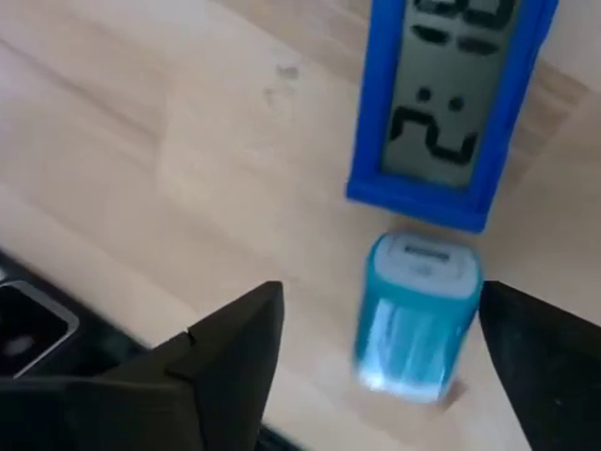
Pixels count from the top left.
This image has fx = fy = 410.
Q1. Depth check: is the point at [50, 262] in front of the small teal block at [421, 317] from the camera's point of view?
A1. No.

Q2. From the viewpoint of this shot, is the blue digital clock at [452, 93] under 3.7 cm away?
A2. No.

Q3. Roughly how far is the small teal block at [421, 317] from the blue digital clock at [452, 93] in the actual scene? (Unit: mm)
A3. 53

